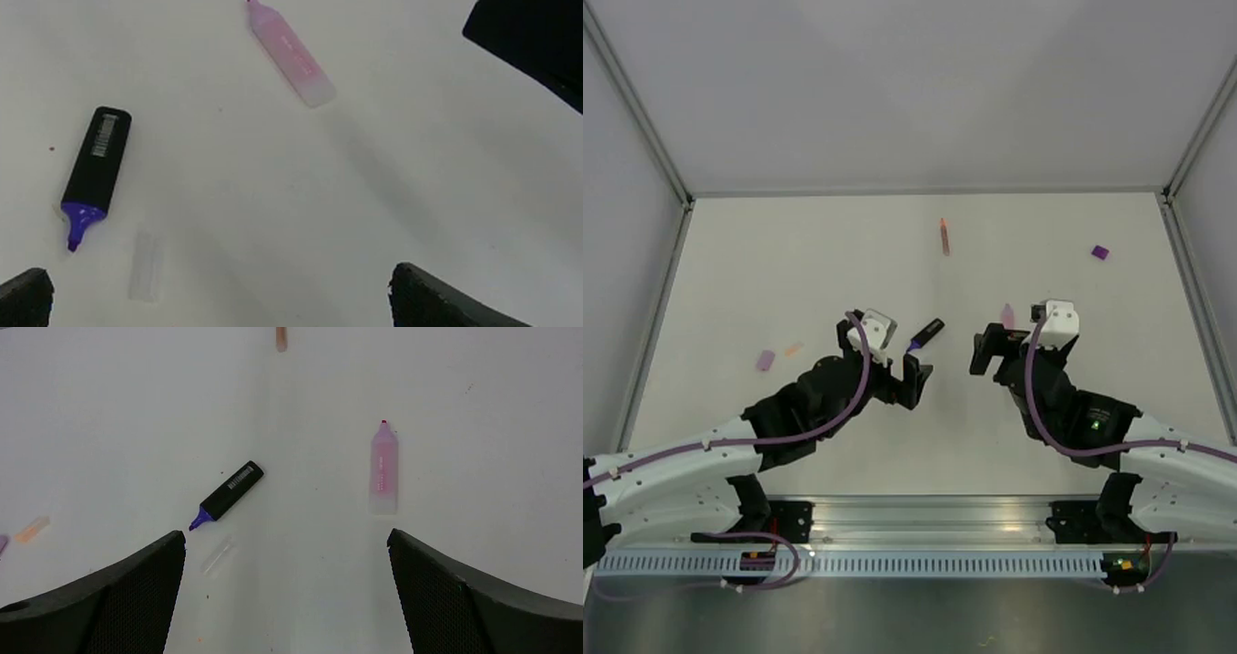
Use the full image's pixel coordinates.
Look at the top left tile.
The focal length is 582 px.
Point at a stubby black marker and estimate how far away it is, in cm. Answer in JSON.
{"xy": [96, 160], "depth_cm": 34.7}
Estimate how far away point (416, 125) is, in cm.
40.9
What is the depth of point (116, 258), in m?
0.336
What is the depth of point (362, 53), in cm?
43.0
